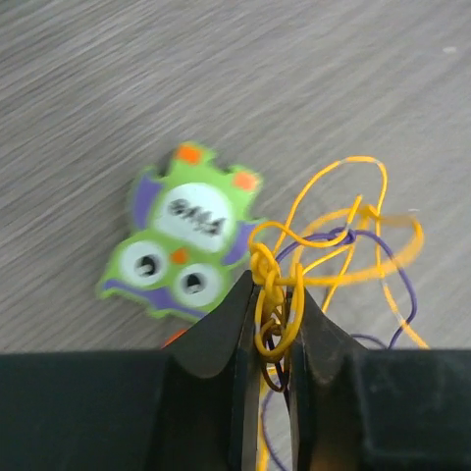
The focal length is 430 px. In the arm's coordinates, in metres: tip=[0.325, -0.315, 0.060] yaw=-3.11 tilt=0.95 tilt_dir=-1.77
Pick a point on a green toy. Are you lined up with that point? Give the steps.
Green toy: at (174, 262)
Spot straight below the gripper: (243, 281)
Offset right in the image ≈ -0.032 m
Offset up in the image ≈ 0.009 m
Image right, in the arm's axes = (cos(yaw), sin(yaw)) = (cos(-3.11), sin(-3.11)) = (-1.000, -0.032)
Image up, in the arm's axes = (-sin(yaw), cos(yaw)) = (0.032, -1.000)
Move = offset right × image right + offset up × image up = -0.032 × (-1.000, -0.032) + 0.009 × (0.032, -1.000) = (0.032, -0.008) m
Target = tip + move = (0.325, -0.315) + (0.032, -0.008) = (0.357, -0.323) m
Distance to move = √(0.032² + (-0.008)²) = 0.033 m
Lined up (within 0.02 m)? 0.033 ≥ 0.02, so no
